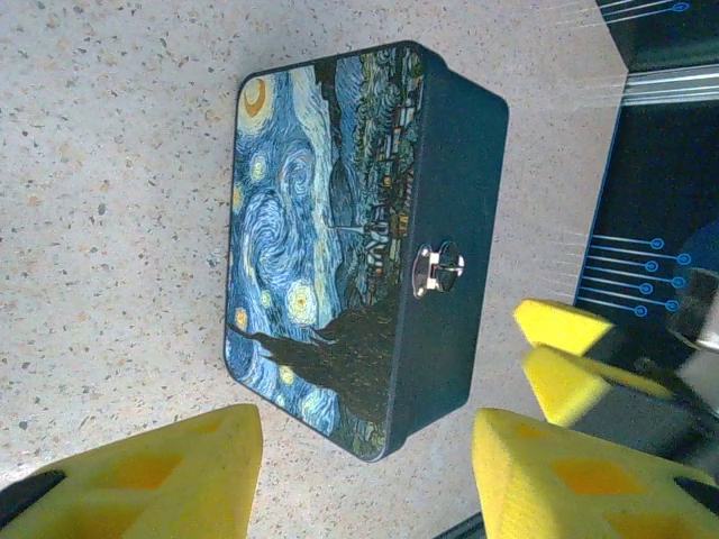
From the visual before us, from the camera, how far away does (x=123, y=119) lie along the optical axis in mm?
205

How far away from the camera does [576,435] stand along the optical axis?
76mm

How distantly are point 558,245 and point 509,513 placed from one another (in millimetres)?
622

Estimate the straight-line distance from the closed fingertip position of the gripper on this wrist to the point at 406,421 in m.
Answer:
0.103

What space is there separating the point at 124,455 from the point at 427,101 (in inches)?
5.71

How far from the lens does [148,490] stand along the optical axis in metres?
0.061

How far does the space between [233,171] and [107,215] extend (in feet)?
0.230

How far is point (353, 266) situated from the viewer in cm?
18.7

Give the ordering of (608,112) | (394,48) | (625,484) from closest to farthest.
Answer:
(625,484) < (394,48) < (608,112)

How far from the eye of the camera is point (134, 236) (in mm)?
218

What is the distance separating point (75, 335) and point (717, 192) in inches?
32.18

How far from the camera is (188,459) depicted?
0.223ft

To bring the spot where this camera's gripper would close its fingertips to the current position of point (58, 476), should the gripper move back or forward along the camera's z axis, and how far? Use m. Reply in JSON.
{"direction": "back", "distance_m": 0.030}

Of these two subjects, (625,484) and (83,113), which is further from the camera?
(83,113)

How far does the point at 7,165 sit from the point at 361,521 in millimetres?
385

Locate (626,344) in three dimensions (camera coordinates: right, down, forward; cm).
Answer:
(18.0, 5.1, 29.2)

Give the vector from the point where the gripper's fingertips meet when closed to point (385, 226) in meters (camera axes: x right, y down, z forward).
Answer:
(0.009, -0.051, 0.082)

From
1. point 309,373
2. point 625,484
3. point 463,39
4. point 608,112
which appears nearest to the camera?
point 625,484

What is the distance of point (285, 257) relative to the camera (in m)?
0.218

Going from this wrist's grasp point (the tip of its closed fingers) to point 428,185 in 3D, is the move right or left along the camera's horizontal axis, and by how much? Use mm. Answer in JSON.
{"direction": "right", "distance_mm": 26}

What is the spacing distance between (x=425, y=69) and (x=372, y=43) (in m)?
0.171

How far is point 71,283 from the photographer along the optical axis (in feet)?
0.662

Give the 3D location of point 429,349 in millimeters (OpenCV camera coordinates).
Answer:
(31, 36, 194)

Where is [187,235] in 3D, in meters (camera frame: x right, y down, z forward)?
(-0.094, -0.018, 0.237)

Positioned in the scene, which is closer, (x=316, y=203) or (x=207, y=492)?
(x=207, y=492)

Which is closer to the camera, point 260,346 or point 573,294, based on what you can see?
point 260,346

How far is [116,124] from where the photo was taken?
0.203 meters
